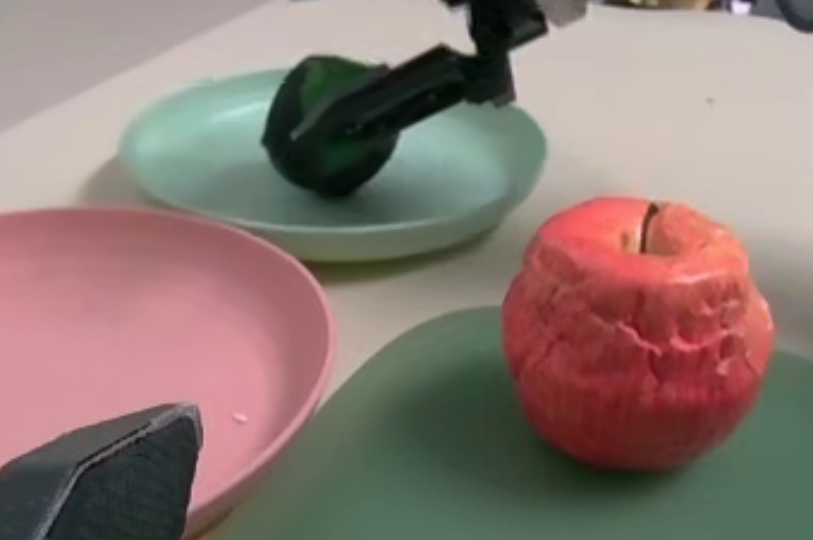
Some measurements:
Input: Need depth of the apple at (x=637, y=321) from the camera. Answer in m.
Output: 0.241 m
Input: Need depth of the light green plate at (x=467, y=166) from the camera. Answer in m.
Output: 0.458 m
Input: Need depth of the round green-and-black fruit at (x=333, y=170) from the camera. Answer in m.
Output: 0.406 m
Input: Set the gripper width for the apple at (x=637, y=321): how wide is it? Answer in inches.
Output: 2.9 in
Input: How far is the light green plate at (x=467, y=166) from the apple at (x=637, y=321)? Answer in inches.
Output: 9.3 in
